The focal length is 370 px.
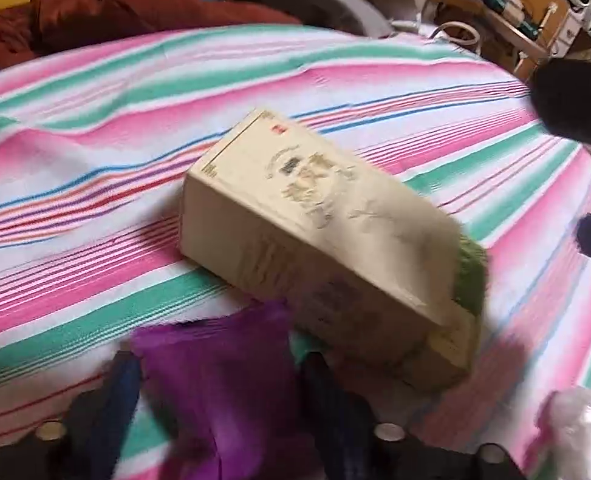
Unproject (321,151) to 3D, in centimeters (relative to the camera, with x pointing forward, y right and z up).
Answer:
(13.8, 1.0, 3.3)

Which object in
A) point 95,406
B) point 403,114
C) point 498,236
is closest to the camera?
point 95,406

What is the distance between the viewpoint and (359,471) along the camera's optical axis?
0.07 meters

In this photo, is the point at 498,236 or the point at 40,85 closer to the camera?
the point at 40,85

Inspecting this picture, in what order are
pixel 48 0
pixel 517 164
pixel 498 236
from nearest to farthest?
pixel 498 236, pixel 517 164, pixel 48 0

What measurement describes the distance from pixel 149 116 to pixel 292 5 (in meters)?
0.54

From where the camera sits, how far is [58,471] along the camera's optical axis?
2.11 inches

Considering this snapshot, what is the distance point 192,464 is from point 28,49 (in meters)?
0.53

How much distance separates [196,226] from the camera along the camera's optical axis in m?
0.13

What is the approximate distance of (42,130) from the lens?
0.15 meters

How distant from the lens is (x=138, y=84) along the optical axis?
20.0 centimetres

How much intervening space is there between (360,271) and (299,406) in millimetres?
46

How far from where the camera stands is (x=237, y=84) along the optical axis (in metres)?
0.22

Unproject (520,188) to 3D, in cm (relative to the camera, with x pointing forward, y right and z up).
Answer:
(27.3, 19.3, 4.4)

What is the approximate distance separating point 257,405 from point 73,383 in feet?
0.22

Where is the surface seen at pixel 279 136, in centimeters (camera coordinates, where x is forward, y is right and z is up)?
(13.7, -0.5, 3.9)

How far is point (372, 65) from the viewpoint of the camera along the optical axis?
0.30m

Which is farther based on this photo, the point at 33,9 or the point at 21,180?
the point at 33,9

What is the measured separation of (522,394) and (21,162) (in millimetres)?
284

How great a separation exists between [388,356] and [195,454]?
0.08m

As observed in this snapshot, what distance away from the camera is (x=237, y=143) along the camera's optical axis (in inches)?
5.03

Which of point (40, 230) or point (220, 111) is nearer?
point (40, 230)

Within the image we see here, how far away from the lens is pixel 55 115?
17.0 centimetres
